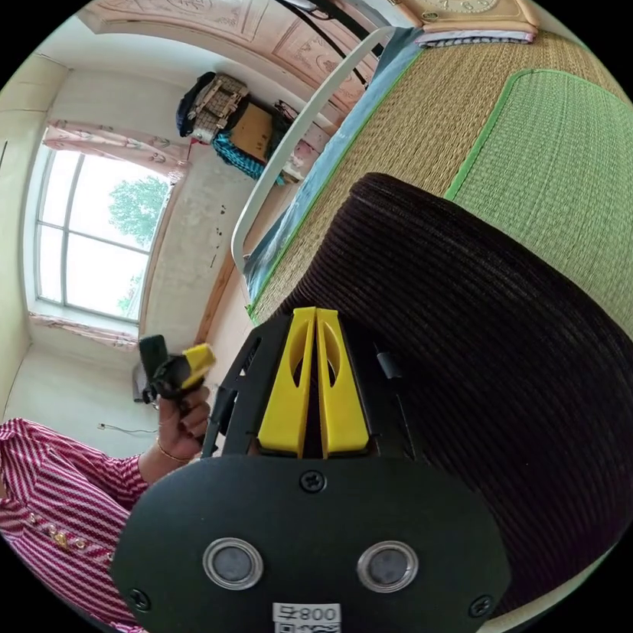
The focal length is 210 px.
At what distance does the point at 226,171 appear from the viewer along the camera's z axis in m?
2.406

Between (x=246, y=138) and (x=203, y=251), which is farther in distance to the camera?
(x=203, y=251)

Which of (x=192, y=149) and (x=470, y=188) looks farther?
(x=192, y=149)

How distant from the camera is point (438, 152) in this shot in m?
0.270

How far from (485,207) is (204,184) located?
10.619ft

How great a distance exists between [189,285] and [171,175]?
5.694 ft

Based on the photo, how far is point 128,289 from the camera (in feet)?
9.991

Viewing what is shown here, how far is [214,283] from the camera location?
3.346m

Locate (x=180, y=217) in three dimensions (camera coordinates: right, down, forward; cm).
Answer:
(-192.0, -139.3, 251.1)

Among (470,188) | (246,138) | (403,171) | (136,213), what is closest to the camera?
(470,188)

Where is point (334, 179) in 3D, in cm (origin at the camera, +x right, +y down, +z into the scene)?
(4.4, -33.6, 46.9)

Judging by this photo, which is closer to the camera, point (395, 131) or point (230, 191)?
point (395, 131)

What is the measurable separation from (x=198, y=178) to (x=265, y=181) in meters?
2.662

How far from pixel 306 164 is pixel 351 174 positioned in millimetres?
1872

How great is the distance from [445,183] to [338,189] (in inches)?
10.14

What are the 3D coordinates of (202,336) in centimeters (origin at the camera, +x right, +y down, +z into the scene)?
(-220.2, 38.3, 382.6)

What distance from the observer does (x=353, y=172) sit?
425mm

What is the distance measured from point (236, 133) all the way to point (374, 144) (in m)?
2.034

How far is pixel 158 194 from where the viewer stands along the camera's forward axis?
230.4 centimetres

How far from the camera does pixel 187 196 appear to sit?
7.818 ft

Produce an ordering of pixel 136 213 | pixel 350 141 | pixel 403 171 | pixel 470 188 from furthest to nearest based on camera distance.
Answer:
pixel 136 213, pixel 350 141, pixel 403 171, pixel 470 188

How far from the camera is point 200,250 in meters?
2.920

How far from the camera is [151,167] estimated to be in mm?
1889
